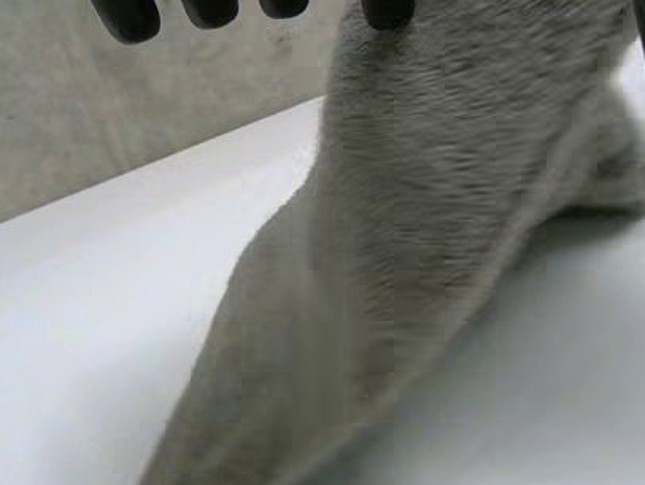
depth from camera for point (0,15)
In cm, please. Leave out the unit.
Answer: 57.4
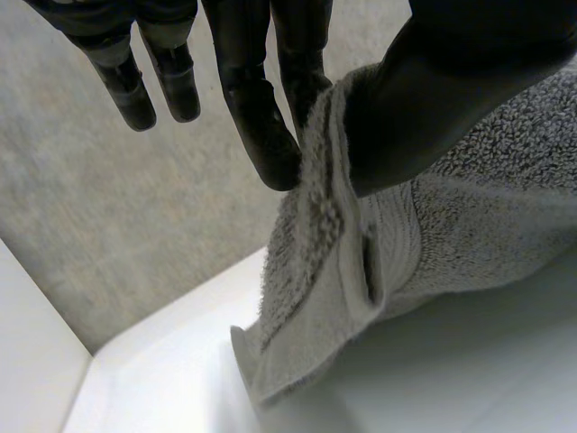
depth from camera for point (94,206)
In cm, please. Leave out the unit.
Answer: 62.1
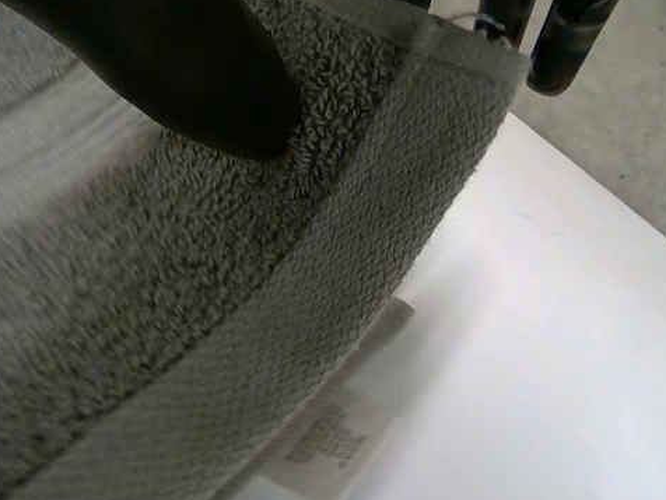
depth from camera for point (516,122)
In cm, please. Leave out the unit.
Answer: 53.8
